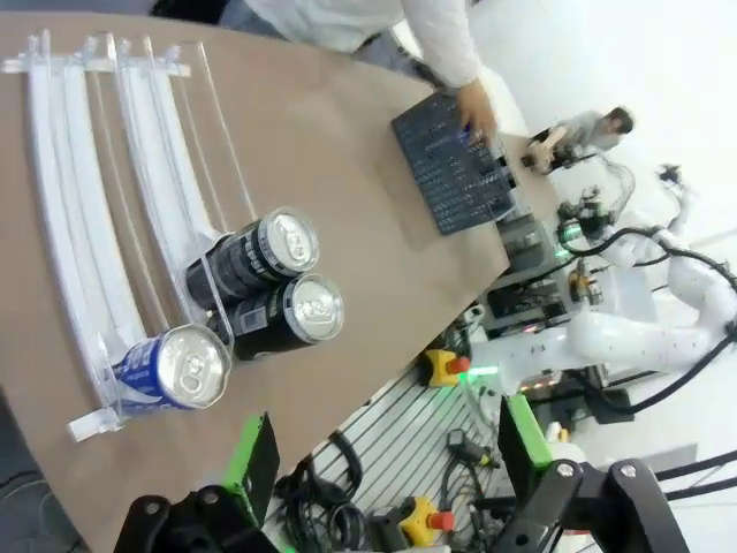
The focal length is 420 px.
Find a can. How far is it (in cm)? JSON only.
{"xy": [295, 316], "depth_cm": 30.6}
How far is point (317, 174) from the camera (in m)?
0.603
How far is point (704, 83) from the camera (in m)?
2.368
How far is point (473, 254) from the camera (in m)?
0.993
